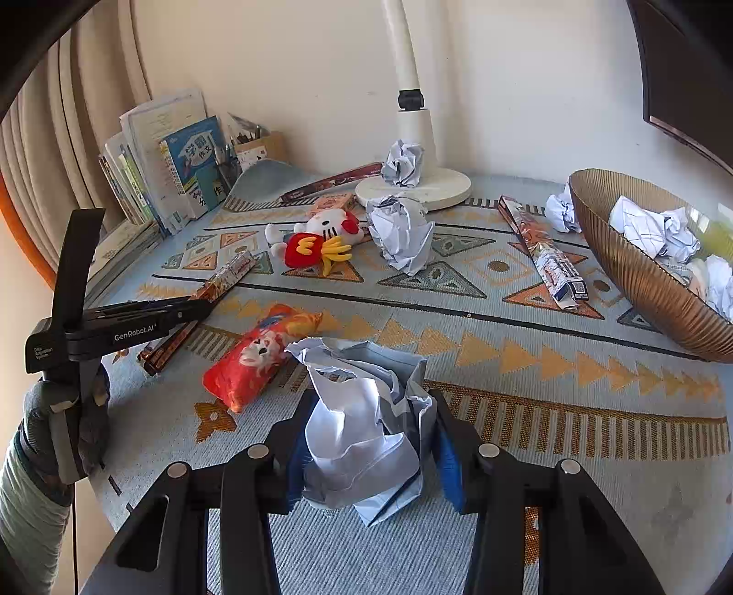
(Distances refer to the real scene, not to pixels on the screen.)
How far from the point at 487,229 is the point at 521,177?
19.7cm

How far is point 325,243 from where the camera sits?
0.781 feet

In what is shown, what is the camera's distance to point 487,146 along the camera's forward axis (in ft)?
1.128

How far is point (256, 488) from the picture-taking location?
0.060 meters

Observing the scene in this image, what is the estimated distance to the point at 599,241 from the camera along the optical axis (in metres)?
0.141

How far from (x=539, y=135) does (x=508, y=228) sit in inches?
8.28

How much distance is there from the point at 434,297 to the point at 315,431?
0.145 meters

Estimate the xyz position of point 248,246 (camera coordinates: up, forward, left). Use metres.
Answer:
(0.101, 0.330, 0.156)

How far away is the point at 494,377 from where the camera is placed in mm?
152

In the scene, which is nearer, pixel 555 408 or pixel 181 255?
pixel 555 408

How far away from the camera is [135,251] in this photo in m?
0.427

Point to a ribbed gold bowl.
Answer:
[641,279]

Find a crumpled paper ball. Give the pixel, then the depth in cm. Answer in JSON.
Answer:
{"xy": [367, 430], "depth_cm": 9.1}

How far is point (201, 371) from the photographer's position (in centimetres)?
19.3

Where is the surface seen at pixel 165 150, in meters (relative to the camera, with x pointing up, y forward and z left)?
(0.352, 0.374, 0.412)

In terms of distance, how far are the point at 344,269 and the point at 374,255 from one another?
0.109 ft

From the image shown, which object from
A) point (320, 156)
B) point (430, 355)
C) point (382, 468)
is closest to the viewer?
point (382, 468)

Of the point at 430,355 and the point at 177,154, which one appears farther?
the point at 177,154

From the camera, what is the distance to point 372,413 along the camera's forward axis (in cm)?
9.3
